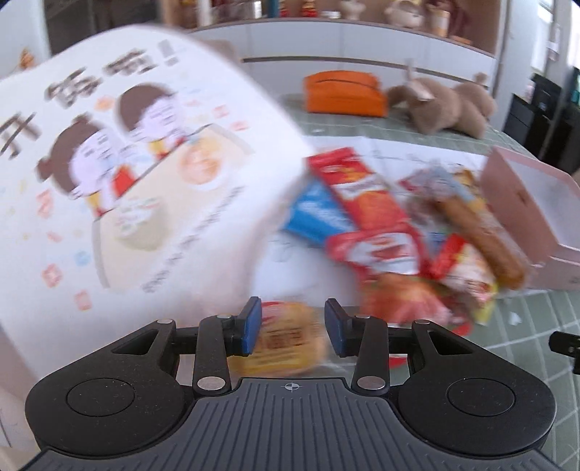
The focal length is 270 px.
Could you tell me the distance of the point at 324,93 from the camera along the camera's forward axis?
0.442 m

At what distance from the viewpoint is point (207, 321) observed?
0.305 feet

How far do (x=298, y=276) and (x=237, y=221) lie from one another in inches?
2.66

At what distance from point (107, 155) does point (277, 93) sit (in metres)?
1.181

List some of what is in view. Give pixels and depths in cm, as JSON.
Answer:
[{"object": "long red cracker sleeve", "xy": [362, 191], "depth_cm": 26.8}, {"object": "blue packet", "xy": [315, 214], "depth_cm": 25.7}]

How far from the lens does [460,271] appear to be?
201mm

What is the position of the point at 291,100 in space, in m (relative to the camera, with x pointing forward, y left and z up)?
(0.524, -0.005, 0.296)

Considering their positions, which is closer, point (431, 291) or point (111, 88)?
point (111, 88)

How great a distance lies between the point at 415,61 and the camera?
96.4cm

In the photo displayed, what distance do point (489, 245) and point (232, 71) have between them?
30.8 centimetres

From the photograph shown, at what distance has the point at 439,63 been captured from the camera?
944mm

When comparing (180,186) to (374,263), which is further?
(374,263)

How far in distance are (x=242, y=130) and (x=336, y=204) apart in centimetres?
11.6

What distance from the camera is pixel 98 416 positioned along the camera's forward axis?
4.0 cm

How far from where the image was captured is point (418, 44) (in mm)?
898

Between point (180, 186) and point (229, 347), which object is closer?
point (229, 347)

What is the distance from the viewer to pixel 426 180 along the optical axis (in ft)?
0.930

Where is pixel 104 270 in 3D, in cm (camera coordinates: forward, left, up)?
(13.9, 11.4, -1.9)
